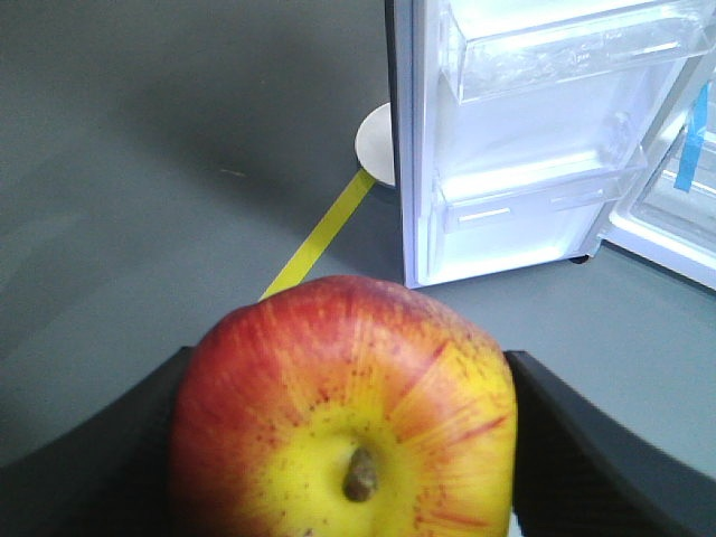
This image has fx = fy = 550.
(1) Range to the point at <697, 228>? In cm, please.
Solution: 106.7 cm.
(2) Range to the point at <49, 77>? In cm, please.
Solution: 166.7 cm.
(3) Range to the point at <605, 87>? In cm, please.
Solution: 70.5 cm.
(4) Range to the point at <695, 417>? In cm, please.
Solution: 102.1 cm.
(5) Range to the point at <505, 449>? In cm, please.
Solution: 9.9 cm.
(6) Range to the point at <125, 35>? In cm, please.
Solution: 172.2 cm.
